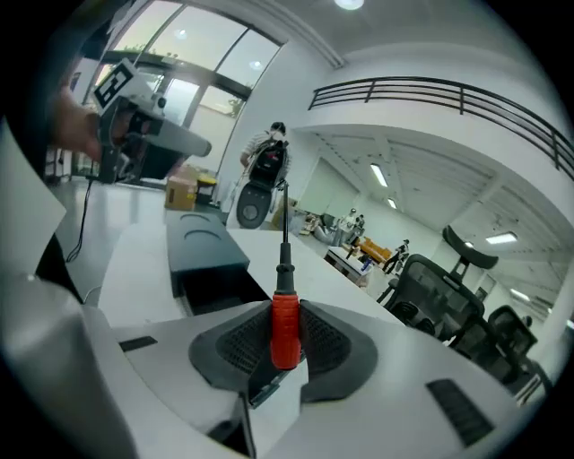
Query: Work out how far the container at 214,280 is from pixel 397,193.
Result: 5.02 metres
Query: Determine the distance from pixel 333,174 to the screwdriver at 283,325.
Result: 4.77 metres
Query: Farther one, the container at 214,280 or the screwdriver at 283,325?
Result: the container
Query: So how far away from us is pixel 397,193 in this picture?
Result: 3.46 metres
Query: What distance is pixel 178,196 from the camera at?
Result: 1.65 metres
Query: Compare pixel 377,251 with pixel 333,174: which one is closer to the camera?
Result: pixel 333,174
Query: Check which of pixel 349,299 and pixel 339,243 is farther from the camera.
Result: pixel 339,243
